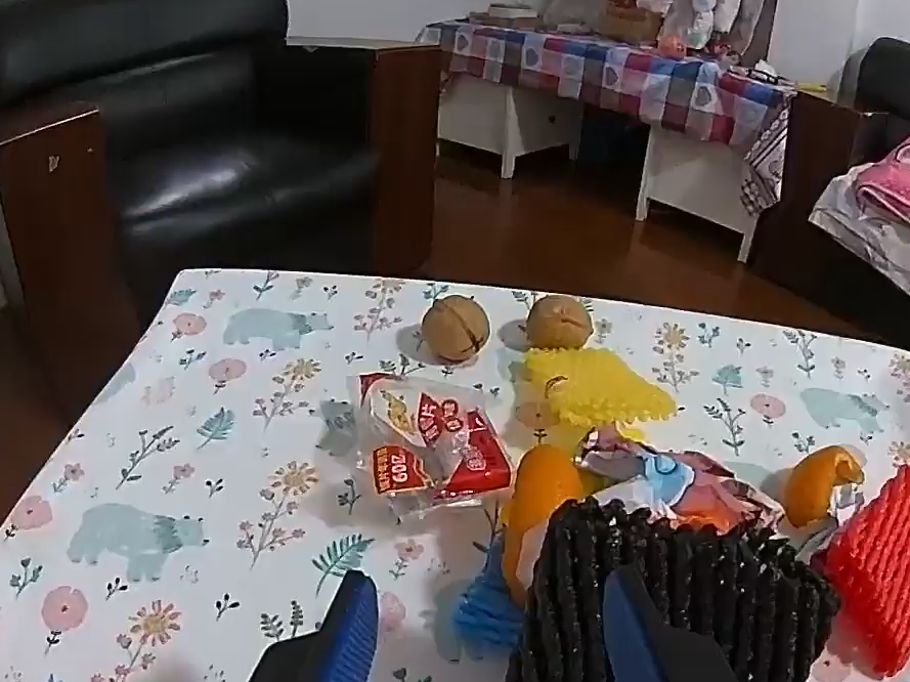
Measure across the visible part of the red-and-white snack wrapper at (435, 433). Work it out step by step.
Real span ~ 5.6 cm
Endpoints: (360, 452), (489, 421)
Apparent span = sqrt((489 - 360)**2 + (452 - 421)**2) = 133 px
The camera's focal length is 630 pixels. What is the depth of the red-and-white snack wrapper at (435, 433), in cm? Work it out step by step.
Depth = focal length * real span / apparent span = 630 * 5.6 / 133 = 26.5 cm
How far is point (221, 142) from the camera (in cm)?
115.4
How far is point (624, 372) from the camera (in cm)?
32.6
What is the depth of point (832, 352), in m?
0.379
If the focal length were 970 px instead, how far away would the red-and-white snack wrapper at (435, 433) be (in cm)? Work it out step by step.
Depth = focal length * real span / apparent span = 970 * 5.6 / 133 = 40.8 cm
